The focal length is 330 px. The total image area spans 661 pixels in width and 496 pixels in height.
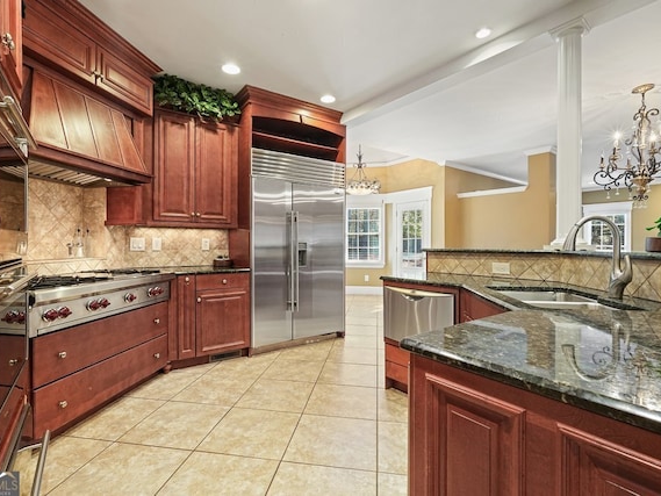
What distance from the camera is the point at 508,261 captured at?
2.49 meters

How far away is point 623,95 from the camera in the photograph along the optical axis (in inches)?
144

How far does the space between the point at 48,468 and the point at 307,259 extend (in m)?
2.50

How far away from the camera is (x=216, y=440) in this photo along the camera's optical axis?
73.2 inches

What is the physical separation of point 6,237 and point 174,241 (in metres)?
2.30

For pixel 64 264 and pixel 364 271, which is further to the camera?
pixel 364 271

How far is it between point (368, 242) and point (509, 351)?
261 inches

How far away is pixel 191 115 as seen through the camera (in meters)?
3.13

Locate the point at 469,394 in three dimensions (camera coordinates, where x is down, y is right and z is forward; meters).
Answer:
(0.35, 0.33, 0.81)

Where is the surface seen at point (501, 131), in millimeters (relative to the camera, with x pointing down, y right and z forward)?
(-1655, 2420, 4834)

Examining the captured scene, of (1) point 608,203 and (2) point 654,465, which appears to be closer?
(2) point 654,465

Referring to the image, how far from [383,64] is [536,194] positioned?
4.07 metres

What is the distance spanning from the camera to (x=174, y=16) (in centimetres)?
223

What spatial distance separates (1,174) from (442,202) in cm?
632

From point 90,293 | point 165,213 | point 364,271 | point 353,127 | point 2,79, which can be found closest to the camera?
point 2,79

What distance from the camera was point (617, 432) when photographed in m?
0.60

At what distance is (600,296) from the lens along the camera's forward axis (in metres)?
1.65

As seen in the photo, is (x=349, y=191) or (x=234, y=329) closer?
(x=234, y=329)

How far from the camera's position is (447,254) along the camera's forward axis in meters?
2.82

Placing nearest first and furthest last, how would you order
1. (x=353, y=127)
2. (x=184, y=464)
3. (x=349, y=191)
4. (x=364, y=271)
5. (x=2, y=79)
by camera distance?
(x=2, y=79)
(x=184, y=464)
(x=353, y=127)
(x=349, y=191)
(x=364, y=271)

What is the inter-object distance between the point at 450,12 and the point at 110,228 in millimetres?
3172

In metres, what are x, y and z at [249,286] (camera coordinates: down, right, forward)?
(0.38, -0.80, 3.22)

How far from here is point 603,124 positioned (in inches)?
180
